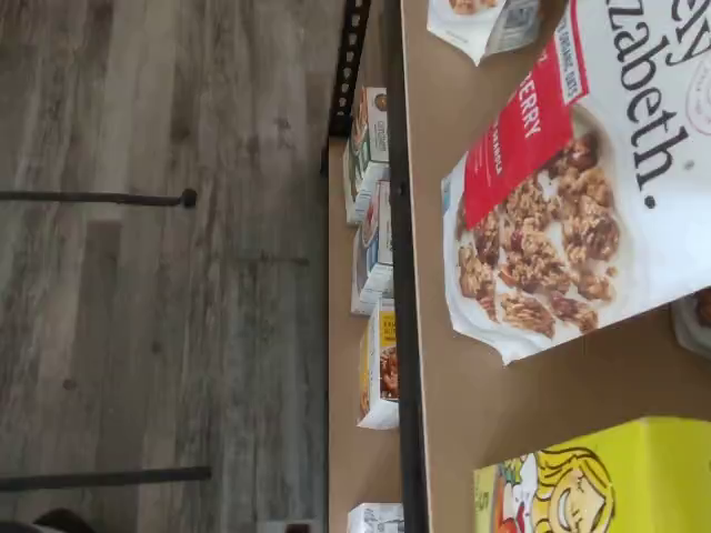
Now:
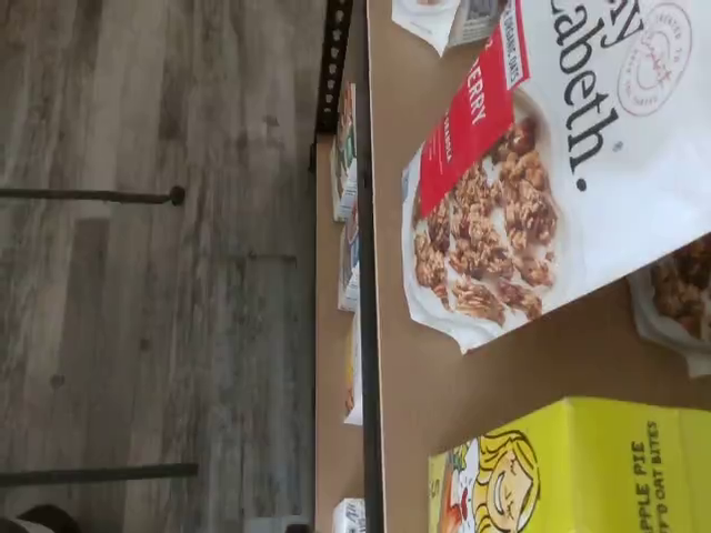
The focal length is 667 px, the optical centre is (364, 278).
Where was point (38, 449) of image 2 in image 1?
[51, 452]
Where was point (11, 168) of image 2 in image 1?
[23, 169]
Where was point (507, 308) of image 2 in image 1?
[558, 321]
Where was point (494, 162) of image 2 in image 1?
[551, 177]
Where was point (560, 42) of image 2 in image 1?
[621, 59]
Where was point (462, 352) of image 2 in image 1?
[504, 364]
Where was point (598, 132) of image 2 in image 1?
[666, 150]
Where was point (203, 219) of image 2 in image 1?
[215, 222]
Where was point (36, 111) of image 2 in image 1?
[47, 113]
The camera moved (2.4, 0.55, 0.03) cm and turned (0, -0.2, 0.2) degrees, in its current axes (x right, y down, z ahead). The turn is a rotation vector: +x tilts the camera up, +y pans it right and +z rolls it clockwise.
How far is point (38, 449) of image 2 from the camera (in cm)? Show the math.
Same point in image 1: (51, 452)
Lens distortion: small
Without the rotation = (51, 452) rotated by (0, 0.2, -0.2) degrees = (54, 453)
Disparity in x = 54 - 38 = 16 px
Pixels from centre = 54 - 364 = -310 px
Depth = (focal length × move right - pixels from centre × move ahead) / disparity = (667 × 2.4 - (-310) × 0.03) / 16 = (1600.8 - (-9.3)) / 16 = 1610.1 / 16 = 100.6 cm
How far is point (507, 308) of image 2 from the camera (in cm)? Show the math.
Same point in image 1: (558, 321)
Lens distortion: small
Without the rotation = (558, 321) rotated by (0, 0.2, -0.2) degrees = (561, 320)
Disparity in x = 561 - 507 = 54 px
Pixels from centre = 561 - 364 = 197 px
Depth = (focal length × move right - pixels from centre × move ahead) / disparity = (667 × 2.4 - 197 × 0.03) / 54 = (1600.8 - 5.91) / 54 = 1594.89 / 54 = 29.5 cm
